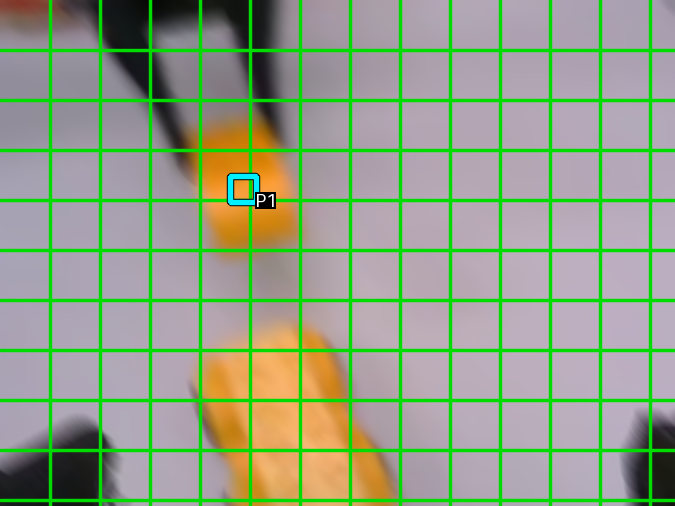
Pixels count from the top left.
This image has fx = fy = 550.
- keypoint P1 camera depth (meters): 0.19
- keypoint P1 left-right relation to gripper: left
